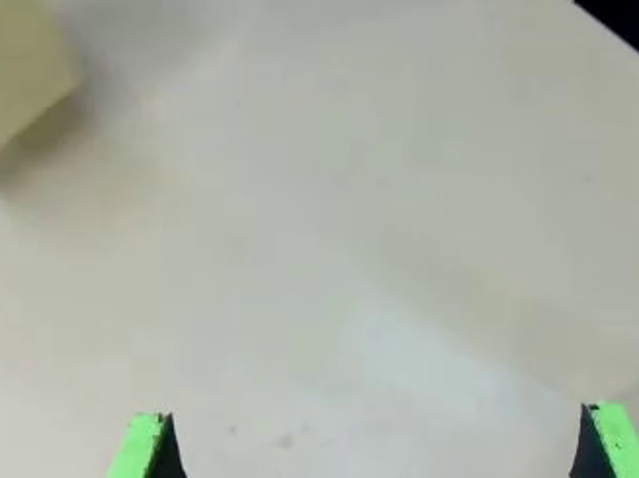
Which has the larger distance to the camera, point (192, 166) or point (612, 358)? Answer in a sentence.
It's point (192, 166).
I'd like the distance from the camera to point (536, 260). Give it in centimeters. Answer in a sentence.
The camera is 35 cm from point (536, 260).
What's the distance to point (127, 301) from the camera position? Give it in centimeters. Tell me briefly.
Close to 36 cm.
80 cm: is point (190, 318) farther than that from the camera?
No.
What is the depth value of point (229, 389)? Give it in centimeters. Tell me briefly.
Looks like 34 cm.
